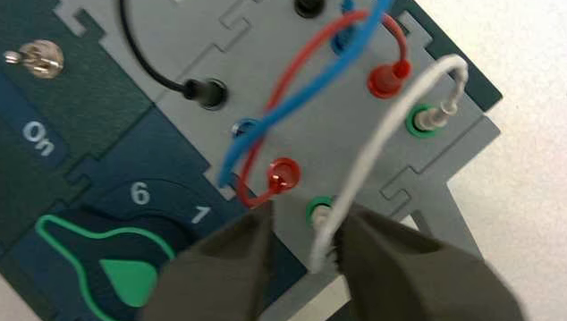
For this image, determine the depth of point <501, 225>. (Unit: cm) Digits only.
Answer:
24.5
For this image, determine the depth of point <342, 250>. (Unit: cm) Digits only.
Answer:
13.0
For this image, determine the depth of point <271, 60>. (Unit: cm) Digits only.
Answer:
16.0
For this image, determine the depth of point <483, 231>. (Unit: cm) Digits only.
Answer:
24.6
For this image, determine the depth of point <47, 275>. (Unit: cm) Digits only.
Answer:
17.6
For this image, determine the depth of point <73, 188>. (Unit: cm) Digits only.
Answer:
17.2
